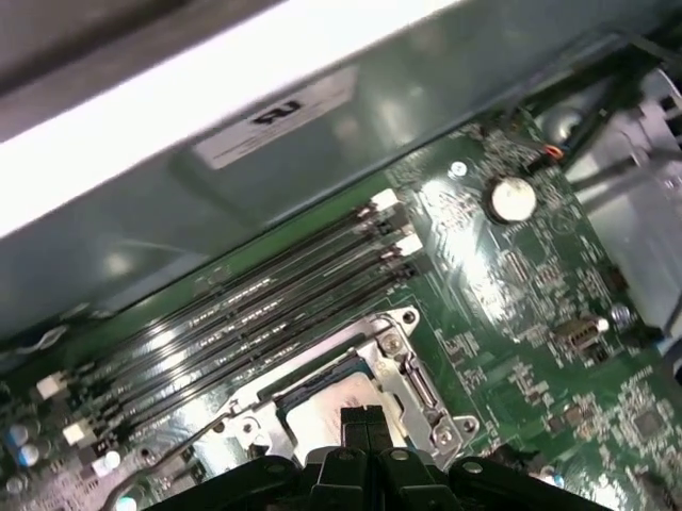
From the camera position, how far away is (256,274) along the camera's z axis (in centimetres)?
18.0

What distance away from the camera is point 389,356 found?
0.597ft

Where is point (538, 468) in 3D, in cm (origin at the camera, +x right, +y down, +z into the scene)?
(8.7, 9.1, 18.3)

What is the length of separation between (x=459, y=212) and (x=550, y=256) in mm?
47

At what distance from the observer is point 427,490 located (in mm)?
89

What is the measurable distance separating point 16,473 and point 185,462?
0.07 metres

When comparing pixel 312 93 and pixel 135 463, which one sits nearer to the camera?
pixel 312 93

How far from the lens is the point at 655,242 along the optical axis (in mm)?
212

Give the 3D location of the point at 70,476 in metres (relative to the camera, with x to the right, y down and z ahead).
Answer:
(-0.112, 0.091, 0.175)

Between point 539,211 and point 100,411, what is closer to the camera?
point 100,411

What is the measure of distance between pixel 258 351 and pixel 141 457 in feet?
0.22

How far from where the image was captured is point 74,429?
0.16 metres

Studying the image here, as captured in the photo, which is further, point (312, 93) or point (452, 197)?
point (452, 197)

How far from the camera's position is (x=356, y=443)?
128mm

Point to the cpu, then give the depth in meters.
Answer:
(321, 418), 0.175 meters

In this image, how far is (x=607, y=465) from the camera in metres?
0.19

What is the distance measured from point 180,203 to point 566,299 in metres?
0.17

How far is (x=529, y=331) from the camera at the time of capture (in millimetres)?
191
